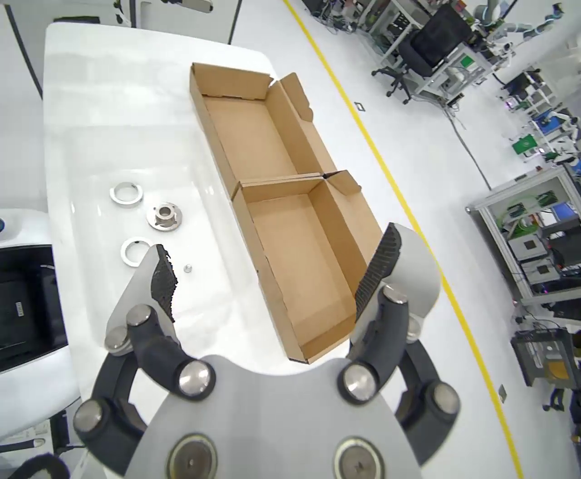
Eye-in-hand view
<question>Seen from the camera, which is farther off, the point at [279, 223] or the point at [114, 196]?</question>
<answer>the point at [279, 223]</answer>
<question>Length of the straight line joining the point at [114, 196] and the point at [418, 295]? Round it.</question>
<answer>43 cm</answer>
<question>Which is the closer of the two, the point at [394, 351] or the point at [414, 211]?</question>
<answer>the point at [394, 351]</answer>
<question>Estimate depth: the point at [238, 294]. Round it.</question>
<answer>39 cm</answer>
